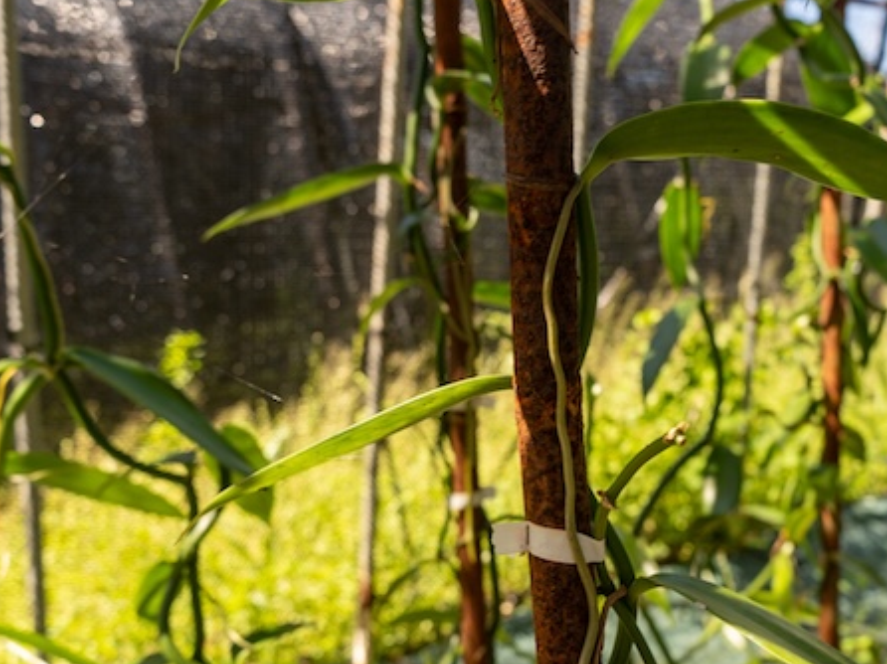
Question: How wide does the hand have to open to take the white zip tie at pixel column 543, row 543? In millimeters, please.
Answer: For the white zip tie at pixel column 543, row 543, the width is 15 mm.

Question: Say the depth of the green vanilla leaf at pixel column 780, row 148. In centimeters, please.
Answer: The estimated depth of the green vanilla leaf at pixel column 780, row 148 from the camera is 77.9 cm.

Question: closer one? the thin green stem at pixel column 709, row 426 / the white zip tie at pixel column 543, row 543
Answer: Of the thin green stem at pixel column 709, row 426 and the white zip tie at pixel column 543, row 543, nearest the camera position is the white zip tie.

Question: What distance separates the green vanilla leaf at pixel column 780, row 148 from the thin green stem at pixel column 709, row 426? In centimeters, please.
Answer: A straight line from the green vanilla leaf at pixel column 780, row 148 to the thin green stem at pixel column 709, row 426 would be 59.1 cm long.

